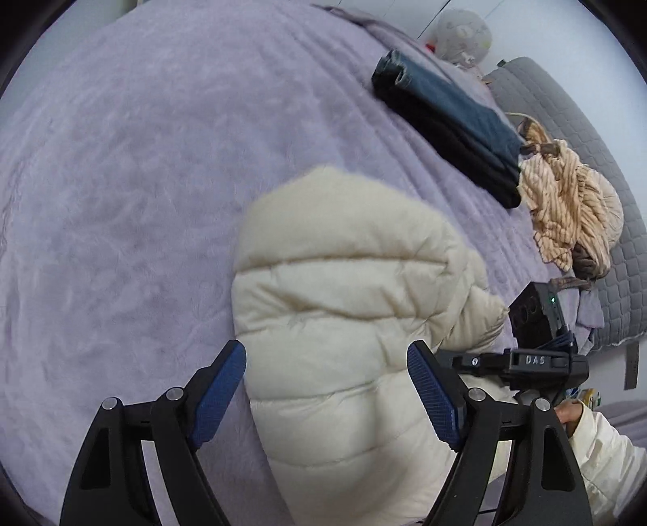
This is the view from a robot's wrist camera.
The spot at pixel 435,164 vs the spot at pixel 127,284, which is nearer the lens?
The spot at pixel 127,284
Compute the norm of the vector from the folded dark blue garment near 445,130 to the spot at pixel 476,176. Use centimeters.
13.4 centimetres
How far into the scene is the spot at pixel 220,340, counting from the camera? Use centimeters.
19.7 centimetres
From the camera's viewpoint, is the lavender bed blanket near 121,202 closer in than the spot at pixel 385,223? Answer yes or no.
No
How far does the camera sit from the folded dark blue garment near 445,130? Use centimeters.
41.6 centimetres
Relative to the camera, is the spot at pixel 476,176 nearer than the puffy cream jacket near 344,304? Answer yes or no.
No
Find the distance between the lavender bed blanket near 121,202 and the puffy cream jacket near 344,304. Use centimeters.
26.3 centimetres
